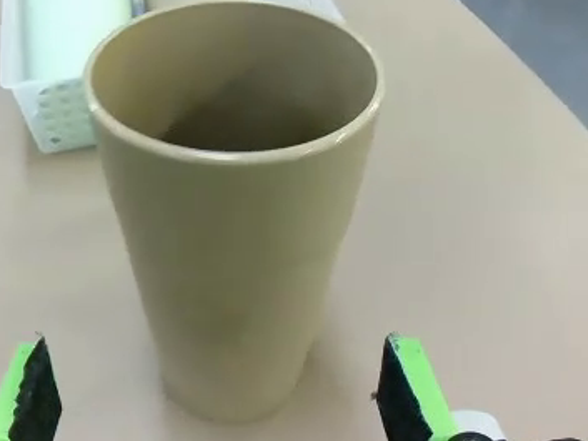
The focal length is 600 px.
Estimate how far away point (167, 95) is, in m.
0.206
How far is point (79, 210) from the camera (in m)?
0.349
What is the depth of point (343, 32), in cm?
18.1
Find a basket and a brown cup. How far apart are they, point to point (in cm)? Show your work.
Basket: pixel (52, 104), depth ≈ 34.5 cm
Brown cup: pixel (234, 109), depth ≈ 21.8 cm
Difference across the image ≈ 10.6 cm
Depth difference = 34.5 - 21.8 = 12.7 cm
Total distance = sqrt(difference across the image^2 + depth difference^2) = sqrt(10.6^2 + 12.7^2) = 16.5 cm
